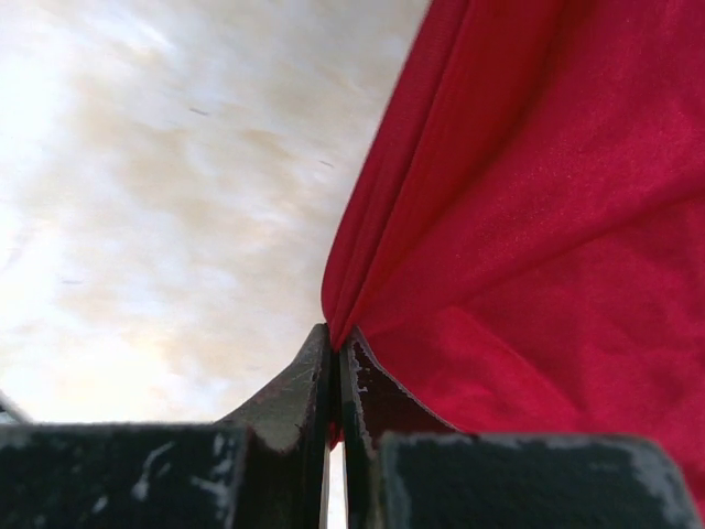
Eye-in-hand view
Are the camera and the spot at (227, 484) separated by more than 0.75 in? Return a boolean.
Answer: True
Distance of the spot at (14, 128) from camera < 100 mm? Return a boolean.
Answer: False
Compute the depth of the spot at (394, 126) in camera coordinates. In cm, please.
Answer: The depth is 15.8 cm.
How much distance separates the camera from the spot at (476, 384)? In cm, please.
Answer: Somewhere near 18.3 cm.
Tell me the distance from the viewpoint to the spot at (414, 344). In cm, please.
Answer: About 18.3 cm.
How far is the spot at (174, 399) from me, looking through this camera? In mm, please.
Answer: I'd estimate 207 mm.
